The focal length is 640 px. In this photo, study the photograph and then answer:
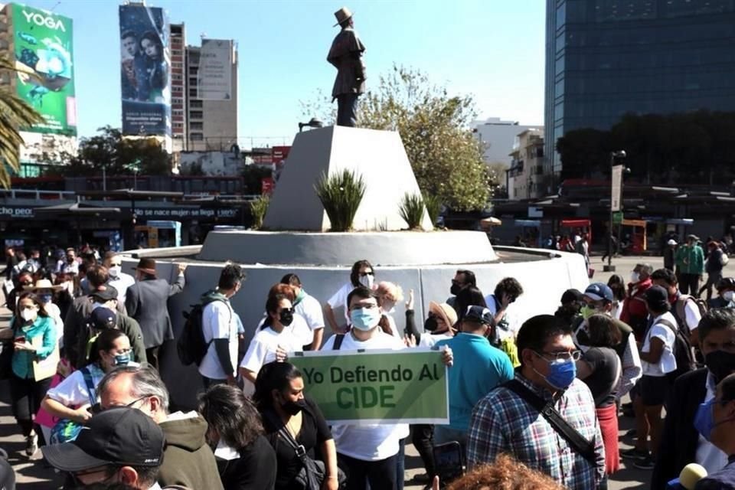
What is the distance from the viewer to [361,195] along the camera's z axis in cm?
1029

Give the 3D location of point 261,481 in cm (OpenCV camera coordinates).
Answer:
(-50, 111, 301)

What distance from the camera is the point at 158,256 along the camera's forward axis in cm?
1221

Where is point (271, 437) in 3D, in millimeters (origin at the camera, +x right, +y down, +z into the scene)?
(-499, 1000, 3330)

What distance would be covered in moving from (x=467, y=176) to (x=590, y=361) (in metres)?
28.6

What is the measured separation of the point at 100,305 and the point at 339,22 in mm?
8103

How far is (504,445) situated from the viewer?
2854mm

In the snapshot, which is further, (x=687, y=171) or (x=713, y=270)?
(x=687, y=171)

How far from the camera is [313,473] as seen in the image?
3.38m

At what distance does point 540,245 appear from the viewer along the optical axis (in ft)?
122

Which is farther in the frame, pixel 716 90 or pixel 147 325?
pixel 716 90

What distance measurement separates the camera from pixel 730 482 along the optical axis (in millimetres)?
2008

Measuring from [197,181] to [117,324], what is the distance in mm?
61748

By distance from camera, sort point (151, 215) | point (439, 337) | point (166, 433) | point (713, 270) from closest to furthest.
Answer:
point (166, 433)
point (439, 337)
point (713, 270)
point (151, 215)

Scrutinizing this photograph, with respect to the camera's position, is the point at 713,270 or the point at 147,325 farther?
the point at 713,270

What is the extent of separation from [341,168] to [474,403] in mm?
7485

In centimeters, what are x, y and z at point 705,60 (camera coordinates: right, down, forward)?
(3622, -1973, 6869)

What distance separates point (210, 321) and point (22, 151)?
84.4 meters

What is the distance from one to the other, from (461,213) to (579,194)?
1555cm

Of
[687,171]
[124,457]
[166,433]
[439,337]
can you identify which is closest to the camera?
[124,457]

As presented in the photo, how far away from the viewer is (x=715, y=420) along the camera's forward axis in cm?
253

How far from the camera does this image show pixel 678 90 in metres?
68.8

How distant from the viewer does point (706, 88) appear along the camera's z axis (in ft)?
224
